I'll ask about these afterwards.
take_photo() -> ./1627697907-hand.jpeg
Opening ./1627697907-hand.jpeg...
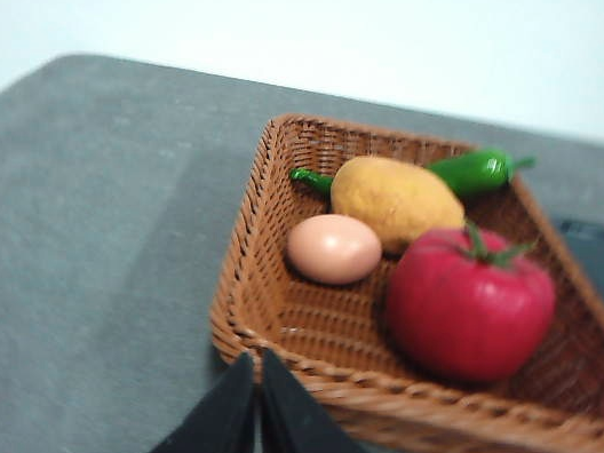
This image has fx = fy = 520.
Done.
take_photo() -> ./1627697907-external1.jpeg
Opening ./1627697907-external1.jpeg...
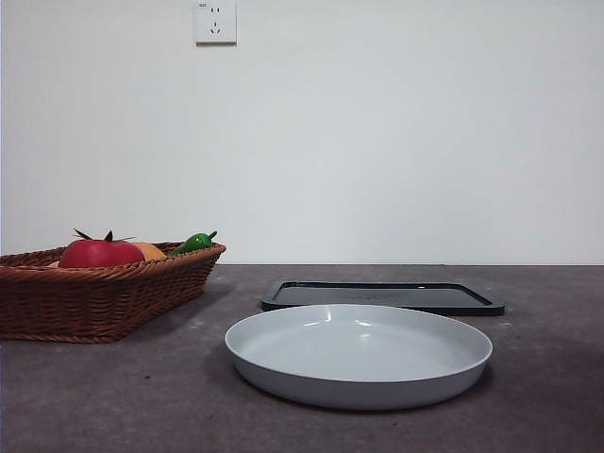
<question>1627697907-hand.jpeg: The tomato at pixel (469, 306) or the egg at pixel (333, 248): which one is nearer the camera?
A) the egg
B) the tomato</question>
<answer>B)</answer>
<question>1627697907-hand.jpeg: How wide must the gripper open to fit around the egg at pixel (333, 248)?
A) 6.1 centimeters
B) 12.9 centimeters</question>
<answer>A)</answer>
